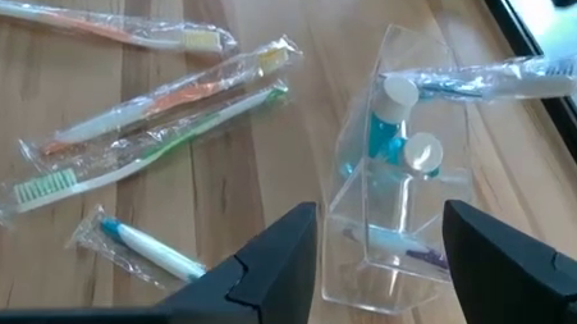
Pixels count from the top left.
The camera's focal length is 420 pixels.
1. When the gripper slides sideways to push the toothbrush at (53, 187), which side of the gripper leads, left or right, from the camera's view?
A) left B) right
A
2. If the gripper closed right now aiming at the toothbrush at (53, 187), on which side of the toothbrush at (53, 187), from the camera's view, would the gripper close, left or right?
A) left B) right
B
